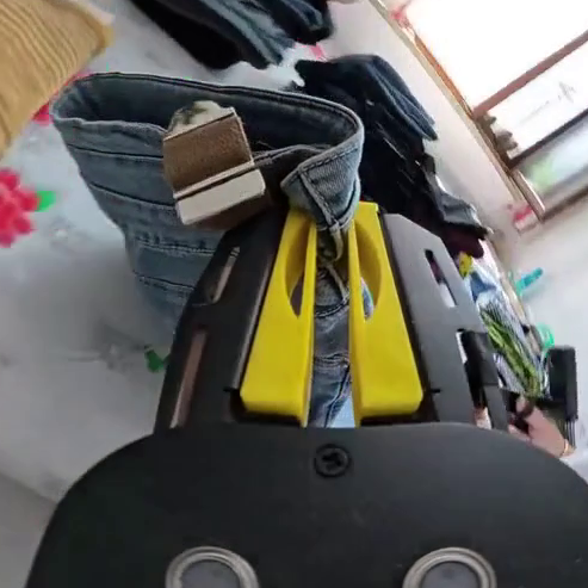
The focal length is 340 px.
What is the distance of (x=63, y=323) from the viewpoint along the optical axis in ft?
1.085

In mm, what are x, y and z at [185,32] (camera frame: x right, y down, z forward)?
(-289, -594, 623)

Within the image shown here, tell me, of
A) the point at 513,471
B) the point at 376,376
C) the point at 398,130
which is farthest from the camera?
the point at 398,130

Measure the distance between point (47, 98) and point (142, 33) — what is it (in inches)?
15.41

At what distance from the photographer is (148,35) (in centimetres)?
56.7

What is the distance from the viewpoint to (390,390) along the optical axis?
7.0 cm

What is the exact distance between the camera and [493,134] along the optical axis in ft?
6.826

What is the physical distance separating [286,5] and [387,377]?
82.5 centimetres

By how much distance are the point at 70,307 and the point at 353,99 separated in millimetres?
792

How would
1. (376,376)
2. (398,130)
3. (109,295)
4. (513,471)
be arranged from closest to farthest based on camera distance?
(513,471), (376,376), (109,295), (398,130)

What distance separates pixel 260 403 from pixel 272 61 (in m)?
0.842

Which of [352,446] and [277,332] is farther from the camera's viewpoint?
[277,332]

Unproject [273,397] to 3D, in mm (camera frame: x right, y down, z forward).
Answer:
(-5, 22, 71)

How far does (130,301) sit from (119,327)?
0.037 metres

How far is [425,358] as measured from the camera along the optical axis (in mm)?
74

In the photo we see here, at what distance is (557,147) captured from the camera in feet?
6.692

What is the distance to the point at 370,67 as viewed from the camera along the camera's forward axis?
73.9 cm

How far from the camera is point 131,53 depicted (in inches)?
20.53

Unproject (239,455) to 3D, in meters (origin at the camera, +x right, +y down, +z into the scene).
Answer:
(-0.010, 0.029, 0.058)

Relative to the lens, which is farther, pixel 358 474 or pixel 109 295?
pixel 109 295

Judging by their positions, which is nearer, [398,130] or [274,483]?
[274,483]

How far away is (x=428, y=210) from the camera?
988 millimetres

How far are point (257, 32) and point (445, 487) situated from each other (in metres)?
0.849
